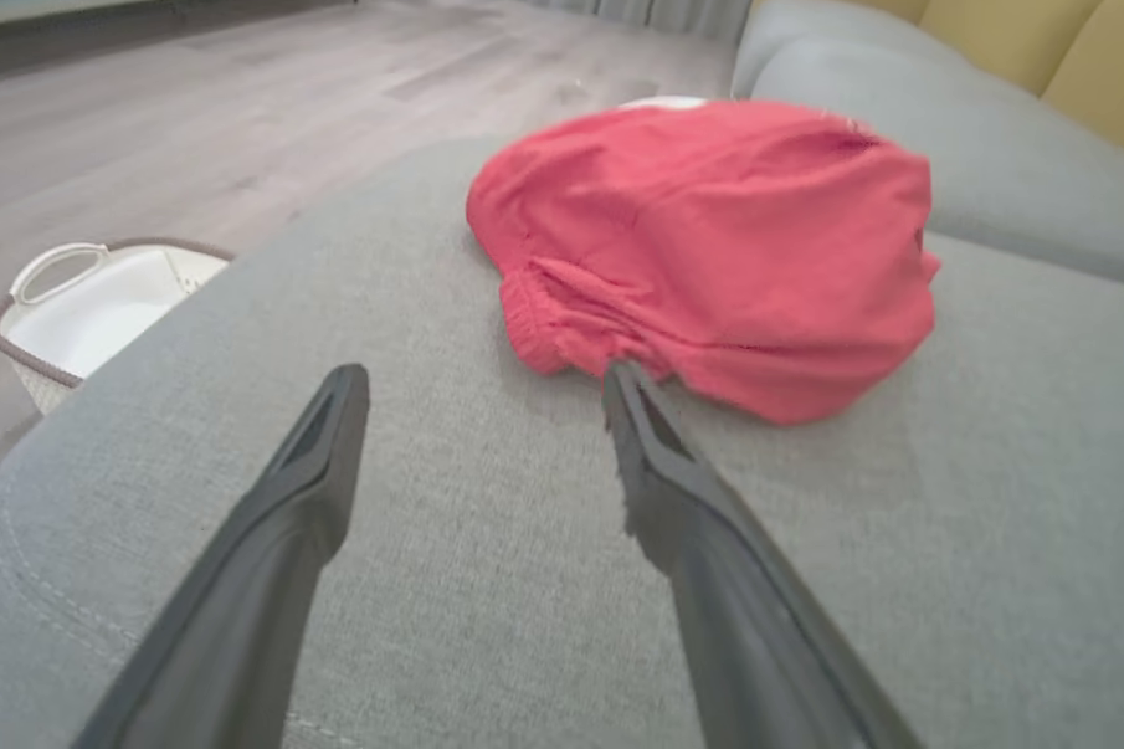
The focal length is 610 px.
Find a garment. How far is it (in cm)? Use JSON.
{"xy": [699, 235], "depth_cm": 23.7}
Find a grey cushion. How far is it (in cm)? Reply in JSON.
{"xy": [1020, 514], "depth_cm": 22.3}
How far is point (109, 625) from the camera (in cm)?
18.3
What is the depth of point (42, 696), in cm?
18.3
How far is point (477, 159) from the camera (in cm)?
47.4
